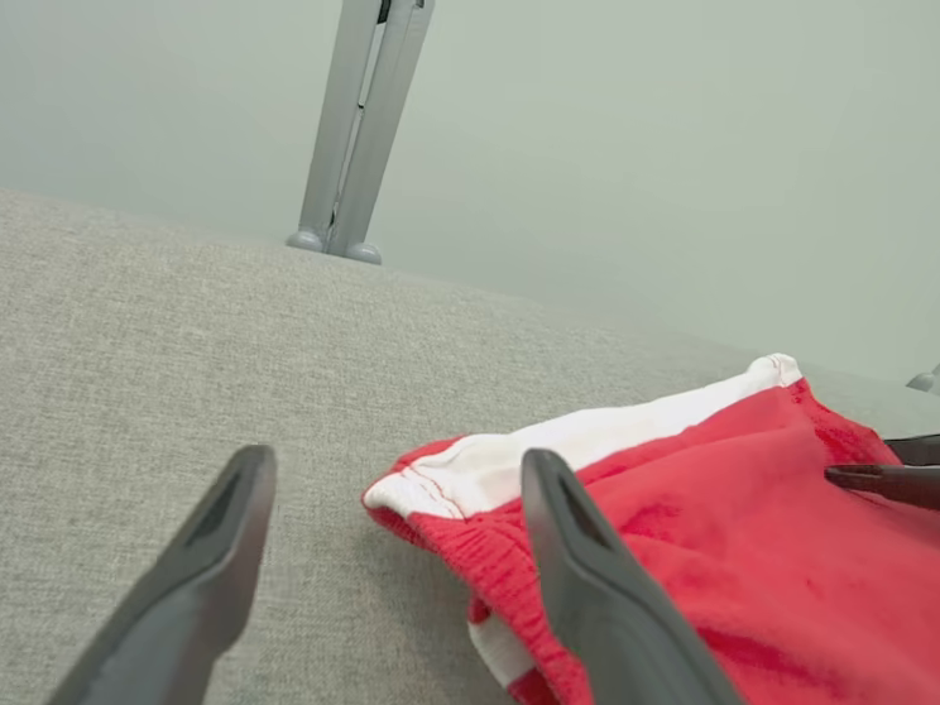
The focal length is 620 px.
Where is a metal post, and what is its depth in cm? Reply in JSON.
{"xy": [361, 128], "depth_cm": 60.3}
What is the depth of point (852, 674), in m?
0.162
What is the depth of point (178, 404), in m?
0.207
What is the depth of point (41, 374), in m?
0.201
